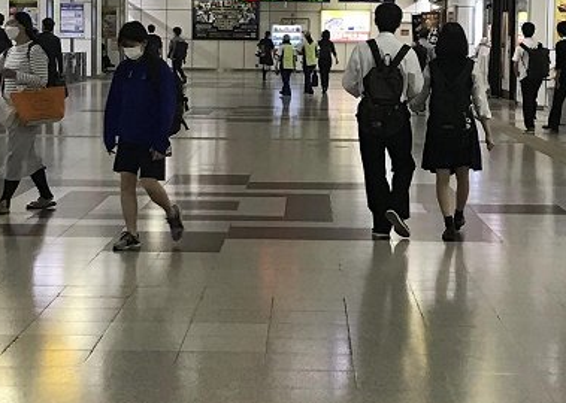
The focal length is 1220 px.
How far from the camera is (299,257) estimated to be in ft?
26.9

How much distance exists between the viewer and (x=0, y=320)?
6386 mm

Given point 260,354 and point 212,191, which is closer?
point 260,354

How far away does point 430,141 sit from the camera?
9015 millimetres

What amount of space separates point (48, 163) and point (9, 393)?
8.87m

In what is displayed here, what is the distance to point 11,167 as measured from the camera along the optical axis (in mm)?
9911

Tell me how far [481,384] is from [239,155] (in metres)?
9.69

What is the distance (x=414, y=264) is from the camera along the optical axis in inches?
316

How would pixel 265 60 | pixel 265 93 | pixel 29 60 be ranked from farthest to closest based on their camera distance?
1. pixel 265 60
2. pixel 265 93
3. pixel 29 60

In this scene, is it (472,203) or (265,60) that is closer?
(472,203)

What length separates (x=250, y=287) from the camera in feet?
23.8

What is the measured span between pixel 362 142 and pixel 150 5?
44.5 meters

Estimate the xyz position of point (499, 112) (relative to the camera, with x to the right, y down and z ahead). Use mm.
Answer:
(4111, -1686, 23124)

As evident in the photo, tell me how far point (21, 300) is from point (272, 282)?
1493mm

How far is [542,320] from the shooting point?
21.3ft

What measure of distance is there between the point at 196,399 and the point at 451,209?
15.0 ft

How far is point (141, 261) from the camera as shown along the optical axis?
26.4ft

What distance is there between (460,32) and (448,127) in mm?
706

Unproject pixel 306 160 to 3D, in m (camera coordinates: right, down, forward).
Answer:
(0.28, -0.48, 14.37)

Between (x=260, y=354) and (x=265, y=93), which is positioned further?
(x=265, y=93)

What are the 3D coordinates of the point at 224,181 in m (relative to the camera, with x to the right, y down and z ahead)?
(-0.59, -0.20, 12.34)

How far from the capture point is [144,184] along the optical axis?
843 centimetres

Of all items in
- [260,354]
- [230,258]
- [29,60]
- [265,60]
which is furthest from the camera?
[265,60]
